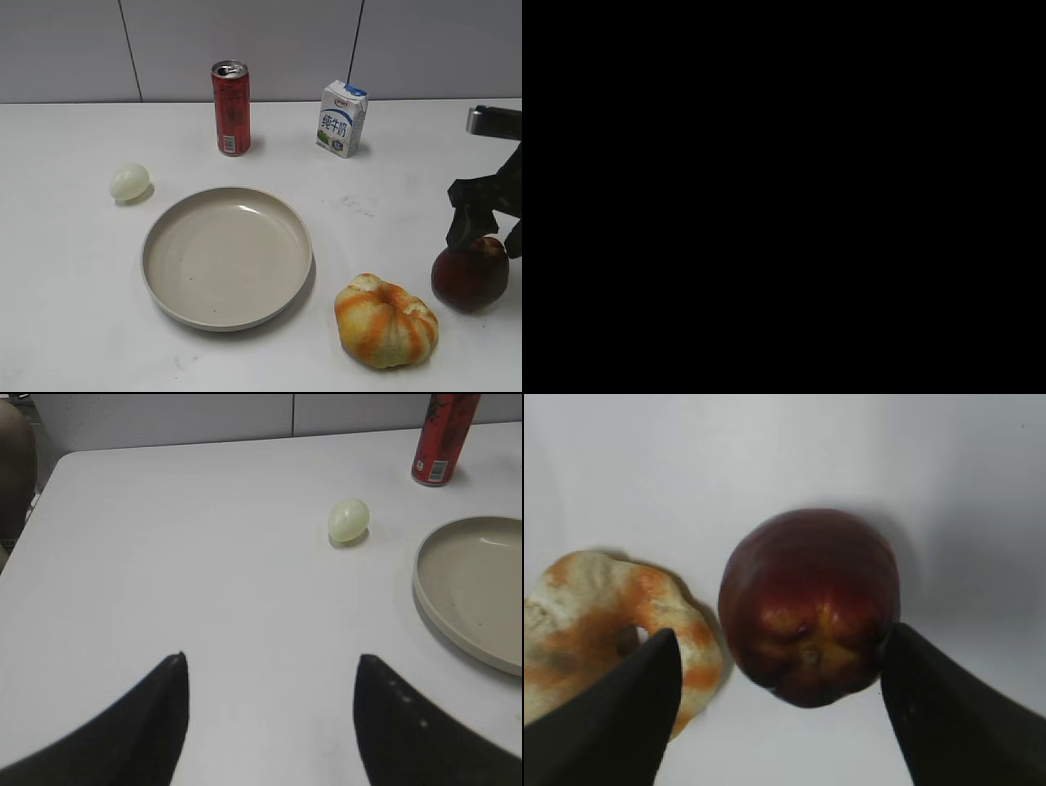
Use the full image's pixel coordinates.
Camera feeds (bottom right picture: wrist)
Input: Give an estimate of the distance between pixel (x=837, y=611) and the apple seen at (x=809, y=606). Answer in cm. Digits only.
Output: 0.8
Input: Can you measure pixel (x=562, y=485) to pixel (x=922, y=490)? Answer in cm. Digits only.
Output: 17.0
Input: Between pixel (x=697, y=472) and pixel (x=826, y=716), how far is it? Answer in cm. Digits only.
Output: 14.5
Input: is pixel (x=931, y=491) closer than 9.7 centimeters to the camera
True or false?
Output: false
